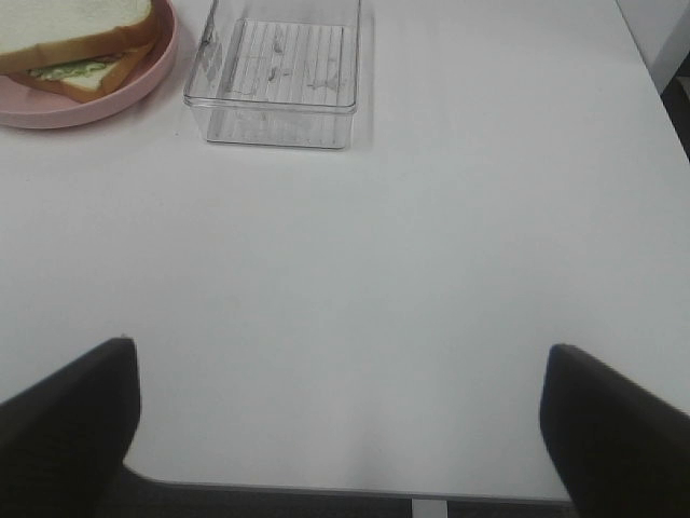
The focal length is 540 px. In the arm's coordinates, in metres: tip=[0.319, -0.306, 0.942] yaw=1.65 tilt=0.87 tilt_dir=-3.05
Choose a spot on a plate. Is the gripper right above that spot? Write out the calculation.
Plate: at (32, 108)
Spot straight below the gripper: (341, 475)
Offset right in the picture ≈ -0.256 m
Offset up in the picture ≈ 0.286 m
Picture right, in the arm's axes = (cos(yaw), sin(yaw)) = (cos(1.65), sin(1.65)) = (-0.079, 0.997)
Picture up, in the arm's axes = (-sin(yaw), cos(yaw)) = (-0.997, -0.079)
Move = offset right * picture right + offset up * picture up = -0.256 * (-0.079, 0.997) + 0.286 * (-0.997, -0.079) = (-0.265, -0.278) m
Goal = tip + move = (0.319, -0.306) + (-0.265, -0.278) = (0.054, -0.584) m
Length of the move = sqrt((-0.265)^2 + (-0.278)^2) = 0.384 m
Lined up (within 0.02 m)? 0.384 >= 0.02, so no
